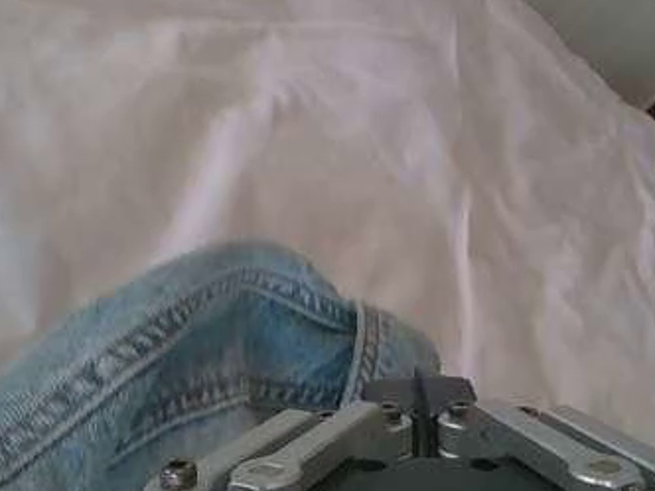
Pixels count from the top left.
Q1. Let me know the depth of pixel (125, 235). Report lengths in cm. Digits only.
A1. 39.6

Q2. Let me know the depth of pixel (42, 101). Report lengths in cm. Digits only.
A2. 41.5

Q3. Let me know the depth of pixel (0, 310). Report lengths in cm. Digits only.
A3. 32.9

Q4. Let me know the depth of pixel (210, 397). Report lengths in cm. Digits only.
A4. 23.0

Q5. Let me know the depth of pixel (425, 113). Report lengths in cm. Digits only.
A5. 70.2

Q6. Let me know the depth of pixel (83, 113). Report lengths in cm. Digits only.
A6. 43.2

